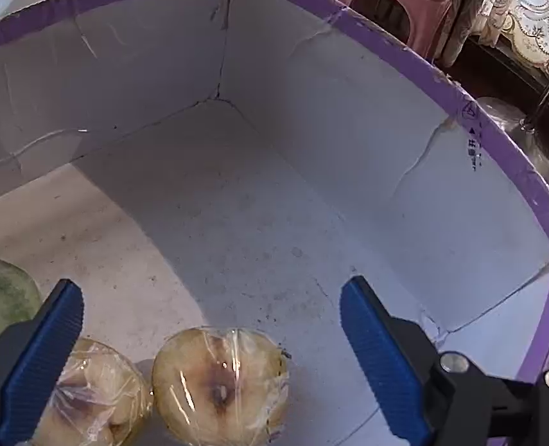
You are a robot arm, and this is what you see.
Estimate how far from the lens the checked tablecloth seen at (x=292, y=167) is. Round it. This image doesn't seem to have a checked tablecloth in it.
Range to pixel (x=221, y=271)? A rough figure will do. around 222 mm
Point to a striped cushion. I'd need a view that shows the striped cushion, and this one doesn't.
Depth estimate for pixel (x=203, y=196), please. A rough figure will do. around 245 mm
